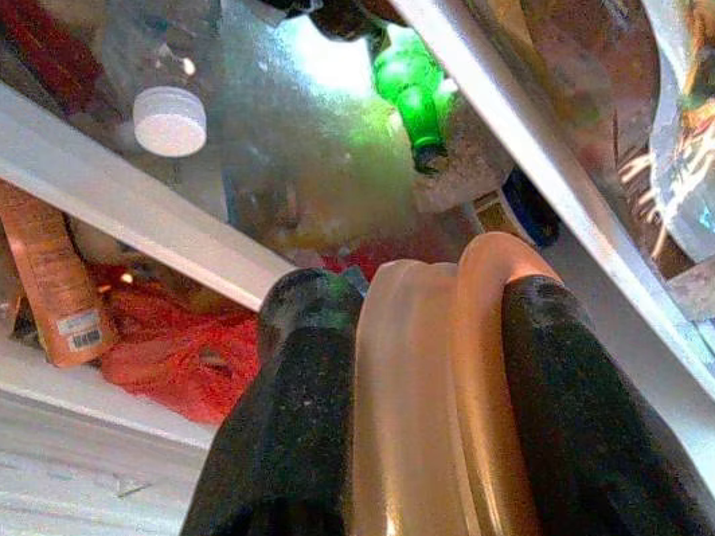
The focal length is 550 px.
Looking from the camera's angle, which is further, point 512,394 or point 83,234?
point 83,234

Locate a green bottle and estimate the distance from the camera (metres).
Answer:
(415,96), 0.499 metres

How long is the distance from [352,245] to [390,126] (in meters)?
0.14

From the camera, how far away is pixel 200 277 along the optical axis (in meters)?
0.26

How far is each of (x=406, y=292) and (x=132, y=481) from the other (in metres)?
0.64

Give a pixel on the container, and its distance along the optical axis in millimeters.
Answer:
(444, 426), 72 millimeters

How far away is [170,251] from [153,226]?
0.043 ft

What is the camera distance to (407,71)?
493mm

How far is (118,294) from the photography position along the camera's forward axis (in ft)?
1.33

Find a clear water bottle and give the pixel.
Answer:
[161, 49]

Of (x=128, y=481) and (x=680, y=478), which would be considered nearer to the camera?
(x=680, y=478)

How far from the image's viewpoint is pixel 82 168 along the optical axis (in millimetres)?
229

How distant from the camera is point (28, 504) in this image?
1.918 ft

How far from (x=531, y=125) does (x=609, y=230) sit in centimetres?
6.7

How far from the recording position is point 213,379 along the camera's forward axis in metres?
0.41

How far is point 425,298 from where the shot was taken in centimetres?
9.3

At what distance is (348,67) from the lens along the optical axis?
0.52 meters

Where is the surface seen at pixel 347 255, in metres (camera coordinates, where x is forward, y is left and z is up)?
(0.458, 0.007, 0.010)

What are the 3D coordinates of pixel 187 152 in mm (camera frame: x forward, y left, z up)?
(236, 72, 49)

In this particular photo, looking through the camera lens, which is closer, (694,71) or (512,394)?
(512,394)
